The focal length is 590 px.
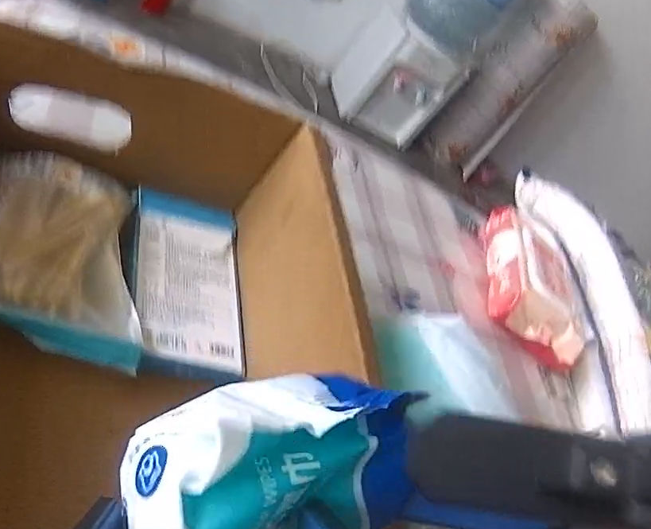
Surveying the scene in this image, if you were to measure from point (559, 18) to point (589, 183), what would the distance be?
858 mm

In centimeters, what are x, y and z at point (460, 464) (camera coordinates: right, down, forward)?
(3.0, 4.1, 12.2)

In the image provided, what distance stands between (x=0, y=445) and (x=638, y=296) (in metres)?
0.76

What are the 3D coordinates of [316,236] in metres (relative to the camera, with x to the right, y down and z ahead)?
(-0.004, -0.015, 0.319)

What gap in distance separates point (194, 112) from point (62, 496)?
0.754ft

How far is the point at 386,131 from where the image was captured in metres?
1.97

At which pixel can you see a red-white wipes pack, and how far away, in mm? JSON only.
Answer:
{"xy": [531, 292], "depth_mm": 578}

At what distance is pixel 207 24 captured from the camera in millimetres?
1819

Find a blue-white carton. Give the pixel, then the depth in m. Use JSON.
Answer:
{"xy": [189, 292], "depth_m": 0.341}

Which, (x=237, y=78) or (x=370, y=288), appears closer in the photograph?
(x=370, y=288)

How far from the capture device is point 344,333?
27.5 centimetres

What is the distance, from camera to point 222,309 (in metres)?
0.35

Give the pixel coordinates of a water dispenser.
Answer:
[428, 45]

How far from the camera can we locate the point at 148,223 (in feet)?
1.16

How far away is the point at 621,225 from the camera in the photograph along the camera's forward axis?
2.59 m

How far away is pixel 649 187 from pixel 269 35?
1761 mm

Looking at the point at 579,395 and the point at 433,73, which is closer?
the point at 579,395

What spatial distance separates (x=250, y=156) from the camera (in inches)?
14.82

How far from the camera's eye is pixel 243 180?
15.28 inches
